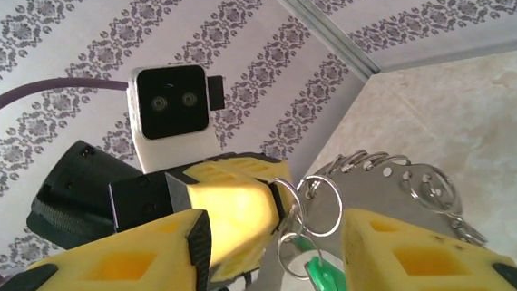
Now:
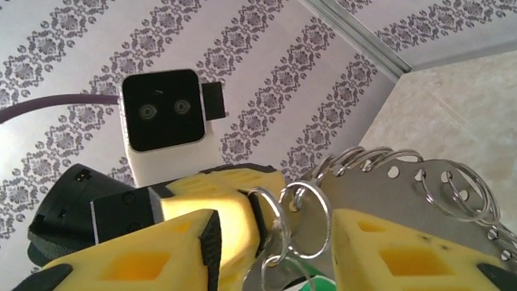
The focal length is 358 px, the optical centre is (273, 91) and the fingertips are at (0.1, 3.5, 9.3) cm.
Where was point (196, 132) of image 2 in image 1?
[200, 123]
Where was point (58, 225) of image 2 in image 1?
[64, 195]
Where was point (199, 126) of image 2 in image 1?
[204, 117]
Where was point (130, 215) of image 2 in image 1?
[144, 196]
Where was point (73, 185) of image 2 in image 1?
[78, 160]
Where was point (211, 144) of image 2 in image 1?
[210, 134]
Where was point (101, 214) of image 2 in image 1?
[117, 195]
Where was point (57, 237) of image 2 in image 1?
[64, 207]
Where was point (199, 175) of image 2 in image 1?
[209, 163]
